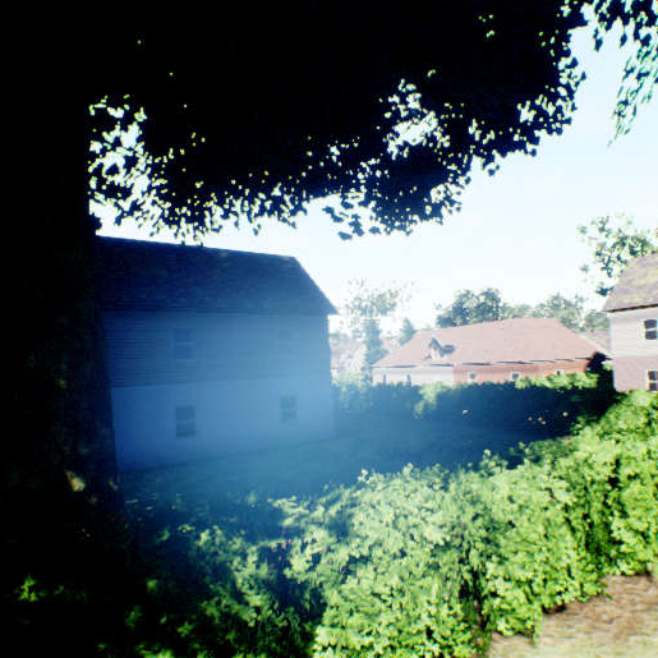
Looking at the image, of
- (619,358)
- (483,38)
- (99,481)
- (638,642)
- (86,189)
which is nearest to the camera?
(638,642)

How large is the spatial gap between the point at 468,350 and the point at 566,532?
38.1 m

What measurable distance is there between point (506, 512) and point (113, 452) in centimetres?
633

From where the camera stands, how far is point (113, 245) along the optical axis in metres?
22.2

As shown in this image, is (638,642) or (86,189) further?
(86,189)

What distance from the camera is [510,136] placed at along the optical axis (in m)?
10.8

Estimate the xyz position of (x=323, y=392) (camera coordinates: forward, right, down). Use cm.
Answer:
(2233, -23, 355)

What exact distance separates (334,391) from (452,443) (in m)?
18.8

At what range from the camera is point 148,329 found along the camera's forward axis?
18.6 m

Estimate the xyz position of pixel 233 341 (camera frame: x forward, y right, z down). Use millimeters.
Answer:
(20276, -4589, 682)

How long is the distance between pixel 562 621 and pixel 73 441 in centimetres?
796

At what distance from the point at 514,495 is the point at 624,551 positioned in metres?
2.87

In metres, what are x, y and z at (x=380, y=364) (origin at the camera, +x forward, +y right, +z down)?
(53.88, 6.92, 4.89)

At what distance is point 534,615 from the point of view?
525cm

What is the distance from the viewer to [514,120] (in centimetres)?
976

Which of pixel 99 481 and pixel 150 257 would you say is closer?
pixel 99 481

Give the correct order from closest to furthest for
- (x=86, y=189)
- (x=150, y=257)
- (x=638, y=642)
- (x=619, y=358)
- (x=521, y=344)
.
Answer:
1. (x=638, y=642)
2. (x=86, y=189)
3. (x=150, y=257)
4. (x=619, y=358)
5. (x=521, y=344)

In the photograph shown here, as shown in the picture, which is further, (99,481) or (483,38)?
(483,38)

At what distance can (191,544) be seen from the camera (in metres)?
4.48

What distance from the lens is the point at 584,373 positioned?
3079cm

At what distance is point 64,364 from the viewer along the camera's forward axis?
6.80 m

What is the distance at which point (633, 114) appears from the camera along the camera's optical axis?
414 inches

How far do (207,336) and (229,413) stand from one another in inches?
149
